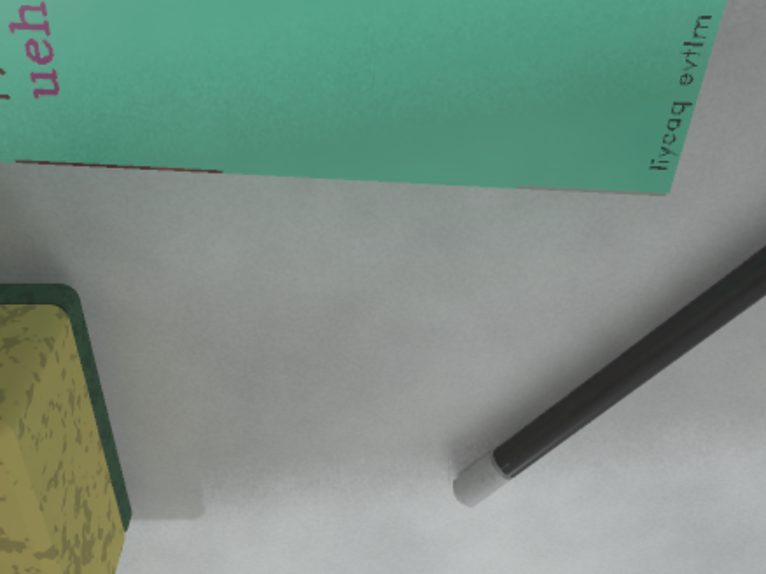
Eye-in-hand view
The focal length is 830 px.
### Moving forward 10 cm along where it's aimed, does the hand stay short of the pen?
no

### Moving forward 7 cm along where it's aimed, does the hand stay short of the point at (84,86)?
no

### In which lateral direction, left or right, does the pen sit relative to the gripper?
right

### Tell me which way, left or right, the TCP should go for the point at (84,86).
left

